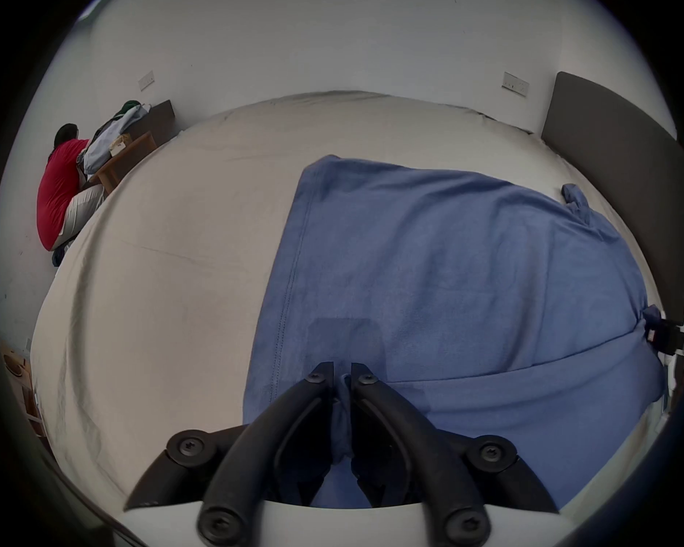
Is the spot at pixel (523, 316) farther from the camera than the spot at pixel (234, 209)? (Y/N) N
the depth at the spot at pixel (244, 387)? 0.106 m
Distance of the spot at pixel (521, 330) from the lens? 0.115 m
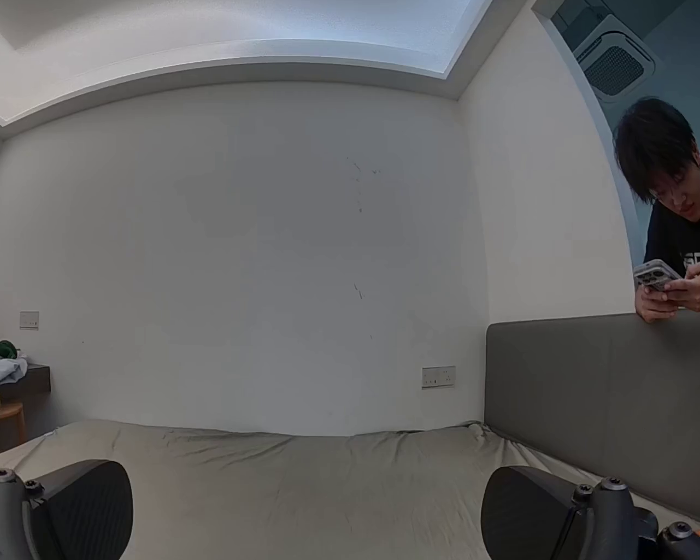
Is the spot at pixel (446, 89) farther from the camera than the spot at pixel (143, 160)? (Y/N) Y
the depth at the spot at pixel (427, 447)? 1.119 m
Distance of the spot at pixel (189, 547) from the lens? 0.420 m
